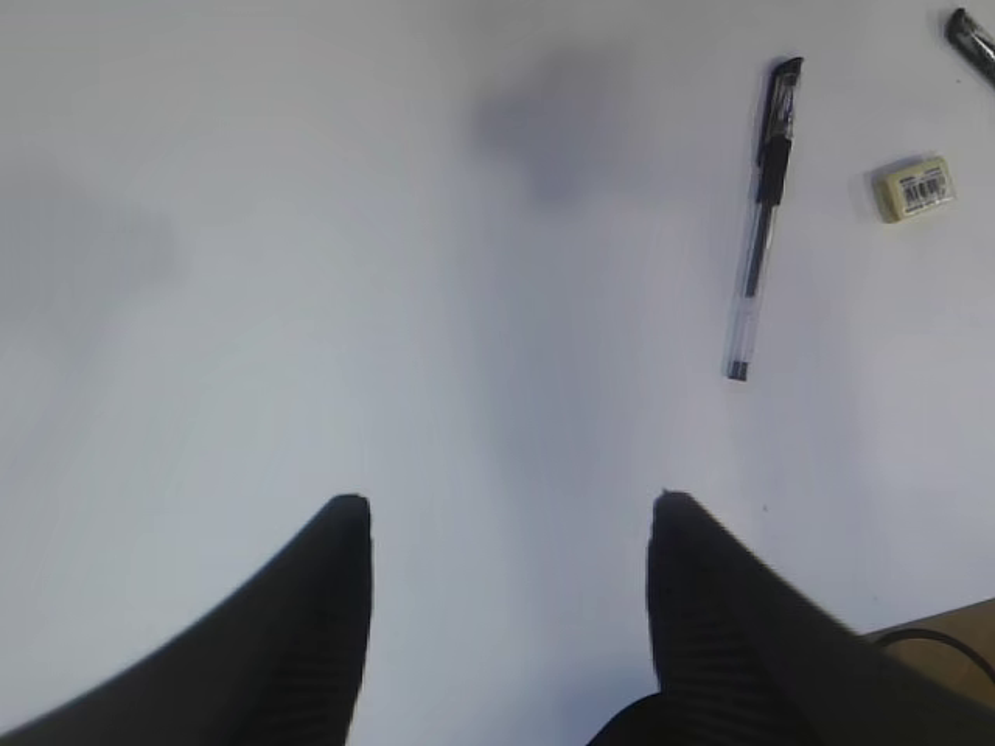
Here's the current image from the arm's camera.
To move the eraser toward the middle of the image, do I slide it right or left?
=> left
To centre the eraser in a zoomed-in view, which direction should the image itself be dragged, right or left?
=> left
